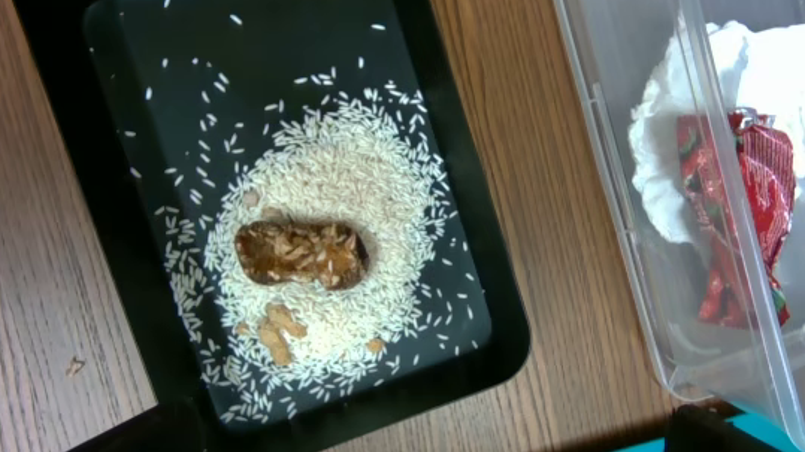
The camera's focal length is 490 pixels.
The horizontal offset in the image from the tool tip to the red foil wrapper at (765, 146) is 179 millimetres right.
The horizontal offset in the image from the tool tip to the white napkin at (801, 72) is 225 millimetres right.
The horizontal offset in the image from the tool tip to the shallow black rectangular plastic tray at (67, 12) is 189 millimetres left.
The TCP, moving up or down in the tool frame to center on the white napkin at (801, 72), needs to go 43 millimetres up.
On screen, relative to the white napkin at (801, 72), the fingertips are lower.
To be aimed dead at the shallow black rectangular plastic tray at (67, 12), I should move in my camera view up.
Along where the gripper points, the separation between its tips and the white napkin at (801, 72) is 245 millimetres.
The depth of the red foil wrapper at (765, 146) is 260 millimetres.
